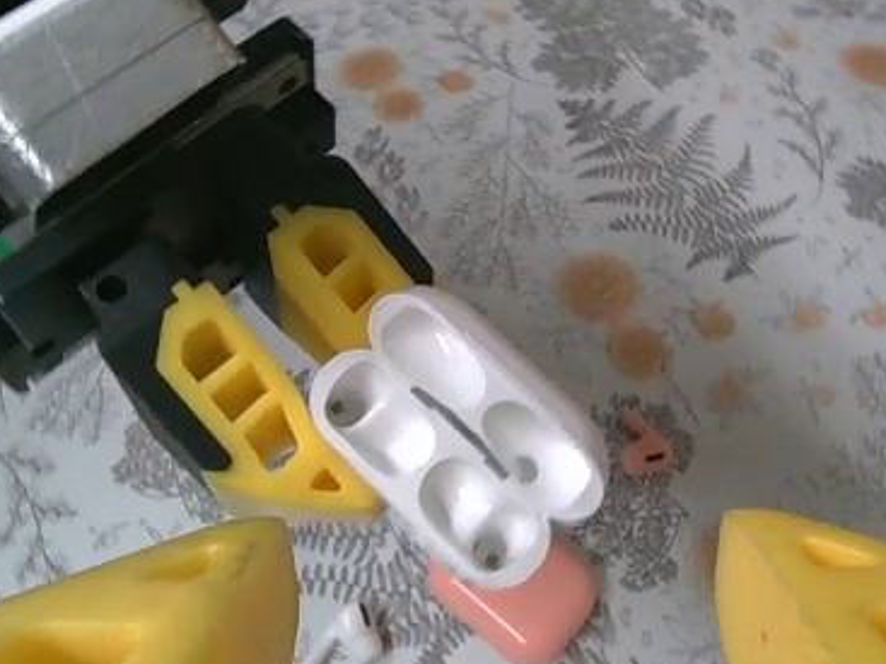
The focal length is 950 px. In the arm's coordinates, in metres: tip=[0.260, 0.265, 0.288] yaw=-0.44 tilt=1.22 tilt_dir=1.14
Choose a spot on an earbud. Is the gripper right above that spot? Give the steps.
Earbud: at (351, 633)
Going straight down, the gripper lands: below the image
Gap right in the image ≈ -0.064 m
Gap up in the image ≈ 0.091 m
Image right, in the arm's axes = (cos(yaw), sin(yaw)) = (cos(-0.44), sin(-0.44)) = (0.905, -0.426)
Image up, in the arm's axes = (-sin(yaw), cos(yaw)) = (0.426, 0.905)
Move = gap right × image right + gap up × image up = -0.064 × (0.905, -0.426) + 0.091 × (0.426, 0.905) = (-0.019, 0.110) m
New position = tip + move = (0.260, 0.265) + (-0.019, 0.110) = (0.241, 0.375) m
Length of the move = √((-0.019)² + 0.110²) = 0.112 m
Lined up (within 0.02 m)? 0.112 ≥ 0.02, so no
